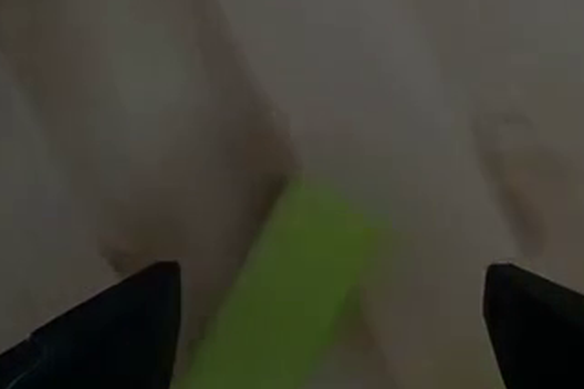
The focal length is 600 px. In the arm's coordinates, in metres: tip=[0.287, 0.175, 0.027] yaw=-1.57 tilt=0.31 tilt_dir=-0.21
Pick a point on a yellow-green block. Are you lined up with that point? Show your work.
Yellow-green block: pixel (271, 329)
Spot straight below the gripper: (316, 252)
Offset right in the image: about -0.011 m
Offset up in the image: about -0.018 m
Image right, in the arm's axes = (cos(yaw), sin(yaw)) = (cos(-1.57), sin(-1.57)) = (0.001, -1.000)
Image up, in the arm's axes = (-sin(yaw), cos(yaw)) = (1.000, 0.001)
Move = offset right * image right + offset up * image up = -0.011 * (0.001, -1.000) + (-0.018) * (1.000, 0.001) = (-0.018, 0.011) m
New position = tip + move = (0.287, 0.175) + (-0.018, 0.011) = (0.269, 0.186) m
Distance to move = sqrt((-0.018)^2 + 0.011^2) = 0.021 m
Lined up (within 0.02 m)? 0.021 >= 0.02, so no
